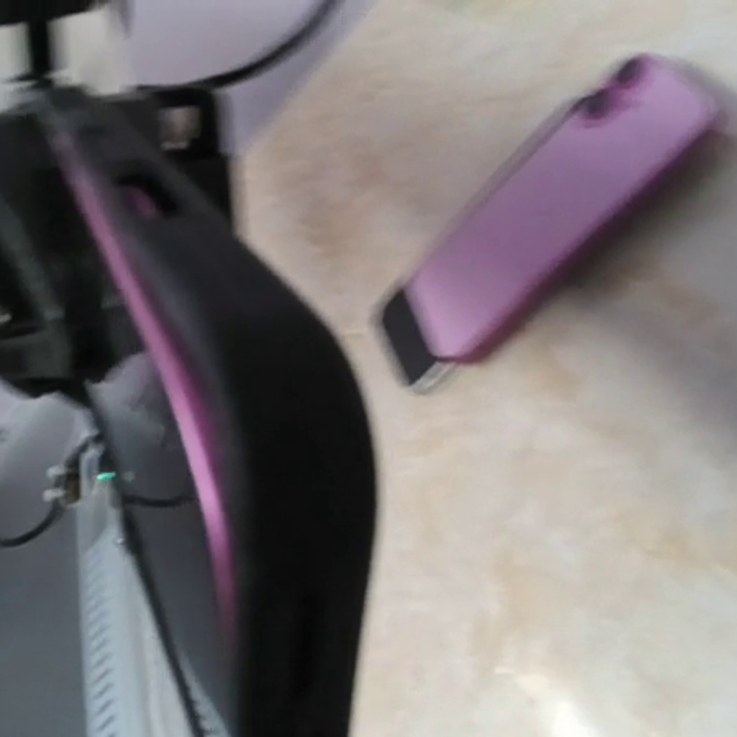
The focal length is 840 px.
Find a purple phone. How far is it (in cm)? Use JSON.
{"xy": [611, 146], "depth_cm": 31.0}
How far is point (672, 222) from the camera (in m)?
0.295
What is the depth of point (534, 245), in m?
0.324
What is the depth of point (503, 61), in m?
0.440
